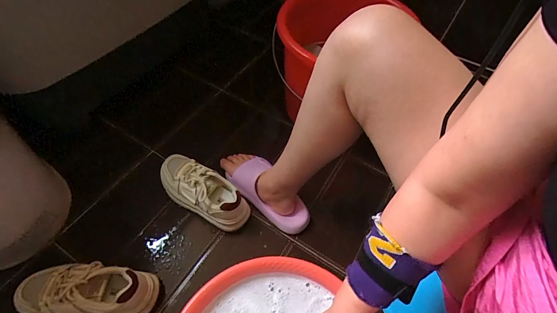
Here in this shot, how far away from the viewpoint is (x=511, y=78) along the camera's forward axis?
0.773 ft

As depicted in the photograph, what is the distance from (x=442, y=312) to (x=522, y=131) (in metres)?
0.391

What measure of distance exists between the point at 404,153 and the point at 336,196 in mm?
469

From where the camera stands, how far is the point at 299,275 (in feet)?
1.803

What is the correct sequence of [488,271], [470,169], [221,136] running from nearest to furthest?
[470,169] < [488,271] < [221,136]

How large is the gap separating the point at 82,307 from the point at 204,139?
56.2 cm

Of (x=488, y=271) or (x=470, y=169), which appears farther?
(x=488, y=271)

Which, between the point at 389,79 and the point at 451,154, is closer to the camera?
the point at 451,154

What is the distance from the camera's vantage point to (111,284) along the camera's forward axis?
56.7cm

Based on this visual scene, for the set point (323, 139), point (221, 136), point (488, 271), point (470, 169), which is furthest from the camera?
point (221, 136)

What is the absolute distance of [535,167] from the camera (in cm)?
24.4

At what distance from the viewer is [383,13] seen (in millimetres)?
373

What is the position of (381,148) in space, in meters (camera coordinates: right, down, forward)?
(0.146, -0.012, 0.413)

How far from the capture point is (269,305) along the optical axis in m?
0.535

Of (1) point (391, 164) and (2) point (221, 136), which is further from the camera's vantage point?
(2) point (221, 136)

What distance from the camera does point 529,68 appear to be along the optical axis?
220 millimetres

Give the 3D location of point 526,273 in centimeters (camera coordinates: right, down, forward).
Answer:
(25.8, 12.2, 30.3)

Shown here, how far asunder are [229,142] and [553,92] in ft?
2.840

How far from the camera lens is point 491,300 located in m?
0.344

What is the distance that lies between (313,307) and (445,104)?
1.347 feet

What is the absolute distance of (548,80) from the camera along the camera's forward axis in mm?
208

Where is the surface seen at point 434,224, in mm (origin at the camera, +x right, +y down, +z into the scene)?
(173, 75, 323)

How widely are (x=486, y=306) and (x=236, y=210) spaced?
18.34 inches
